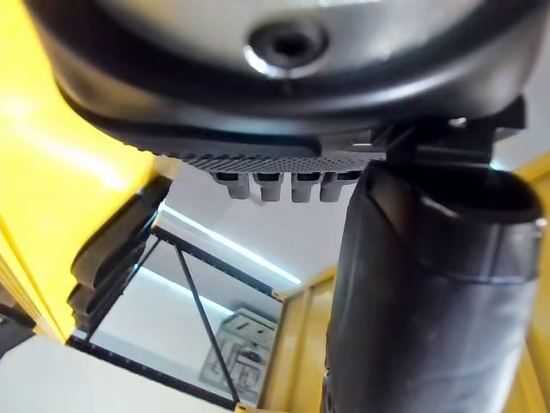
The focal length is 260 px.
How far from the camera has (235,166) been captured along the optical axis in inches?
3.51

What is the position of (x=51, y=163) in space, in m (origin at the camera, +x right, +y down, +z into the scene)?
(-0.205, -0.050, 0.223)

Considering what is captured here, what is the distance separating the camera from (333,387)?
2.88 inches

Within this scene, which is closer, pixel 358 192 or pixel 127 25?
pixel 127 25

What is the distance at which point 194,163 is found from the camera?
0.081 meters

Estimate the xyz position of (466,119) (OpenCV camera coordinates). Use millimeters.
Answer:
(36, -20, 51)

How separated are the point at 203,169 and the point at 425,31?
0.238 feet

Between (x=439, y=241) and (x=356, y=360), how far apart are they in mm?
35

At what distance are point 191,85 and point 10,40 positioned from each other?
0.610 feet

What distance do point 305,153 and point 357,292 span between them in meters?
0.036

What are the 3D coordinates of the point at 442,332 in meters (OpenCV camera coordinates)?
(0.028, 0.020, 0.045)

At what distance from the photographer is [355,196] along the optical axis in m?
0.064

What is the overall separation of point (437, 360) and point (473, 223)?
0.085 ft

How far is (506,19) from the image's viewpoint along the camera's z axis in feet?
0.123

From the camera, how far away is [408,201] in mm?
47

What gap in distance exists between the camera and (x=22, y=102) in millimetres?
169

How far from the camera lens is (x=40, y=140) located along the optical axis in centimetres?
20.1

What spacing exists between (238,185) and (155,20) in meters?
0.079

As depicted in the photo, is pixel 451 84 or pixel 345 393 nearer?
pixel 451 84

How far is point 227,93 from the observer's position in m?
0.048

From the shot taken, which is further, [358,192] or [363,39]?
[358,192]
